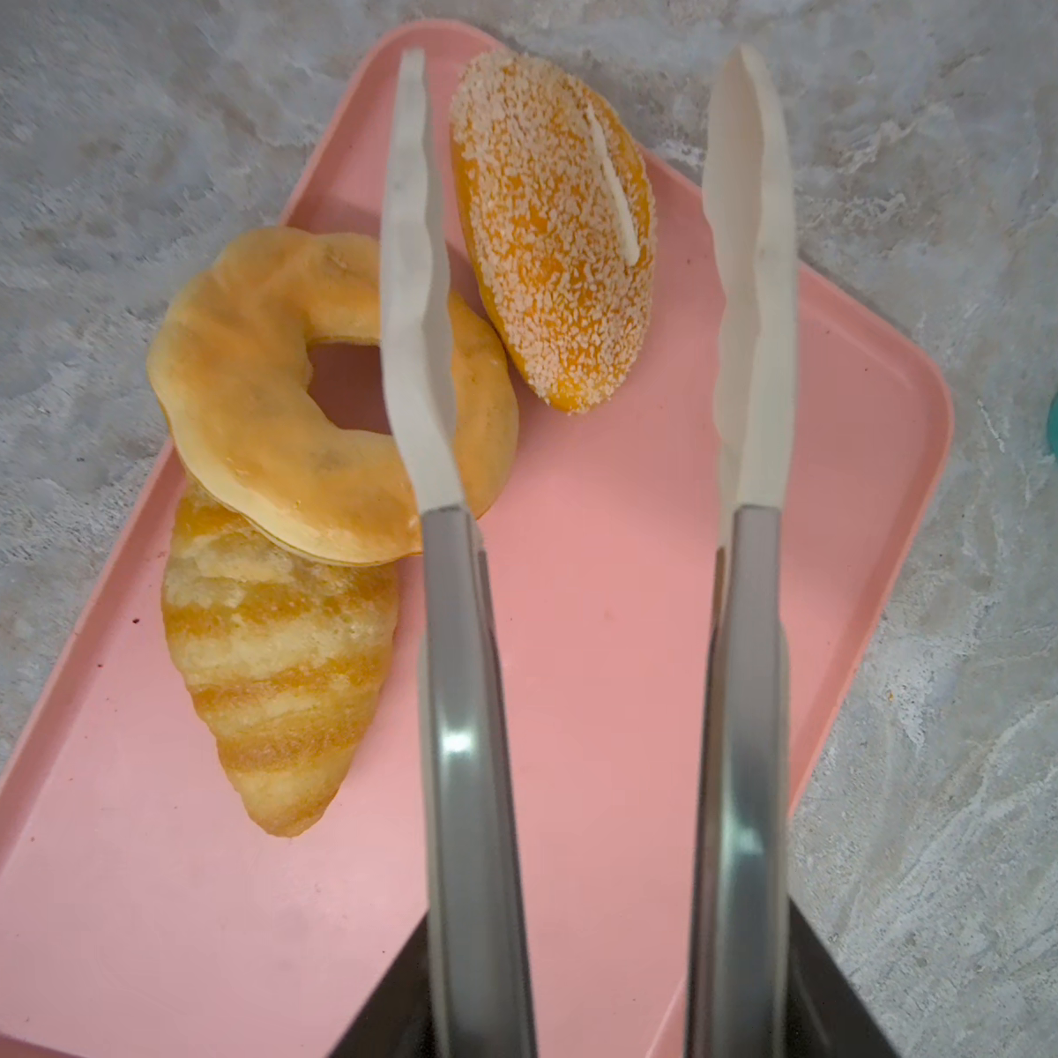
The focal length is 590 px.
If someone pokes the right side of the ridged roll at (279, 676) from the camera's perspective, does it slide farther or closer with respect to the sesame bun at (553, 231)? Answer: farther
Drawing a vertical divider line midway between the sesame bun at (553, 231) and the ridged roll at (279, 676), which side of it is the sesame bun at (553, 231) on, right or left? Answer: right
